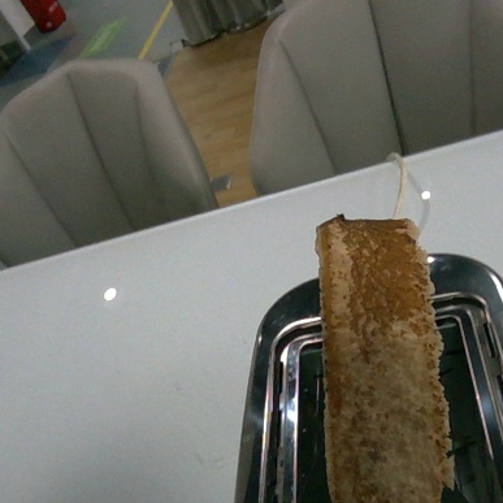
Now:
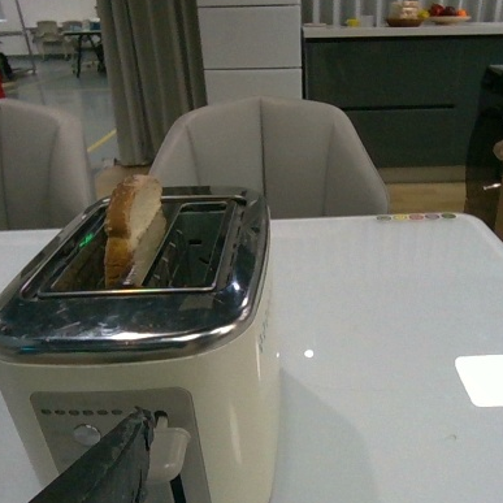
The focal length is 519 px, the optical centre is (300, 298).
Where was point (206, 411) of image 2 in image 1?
out of view
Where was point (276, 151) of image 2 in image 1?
[398, 41]
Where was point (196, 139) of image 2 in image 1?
[297, 56]
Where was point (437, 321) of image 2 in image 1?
out of view
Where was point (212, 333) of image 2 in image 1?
out of view
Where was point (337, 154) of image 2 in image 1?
[483, 26]
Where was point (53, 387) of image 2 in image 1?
out of view
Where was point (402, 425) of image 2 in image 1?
out of view
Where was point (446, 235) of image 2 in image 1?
out of view
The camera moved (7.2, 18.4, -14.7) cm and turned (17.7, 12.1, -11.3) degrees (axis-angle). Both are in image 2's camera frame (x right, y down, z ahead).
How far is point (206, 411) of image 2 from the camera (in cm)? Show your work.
Same point in image 1: out of view, so can't triangulate
Estimated depth ≈ 27.5 cm
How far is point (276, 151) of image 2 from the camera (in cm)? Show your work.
Same point in image 1: (398, 41)
Lens distortion: small
With the camera's turn undone = (398, 41) rotated by (-17.7, -12.1, 11.3) degrees = (312, 233)
Disparity in y = 233 − 151 = 82 px
Pixels from centre = 233 − 298 = -65 px
Depth = (focal length × move down − pixels from centre × move ahead) / disparity = (519 × 18.4 − (-65) × (-14.7)) / 82 = (9549.6 − 955.5) / 82 = 8594.1 / 82 = 104.8 cm
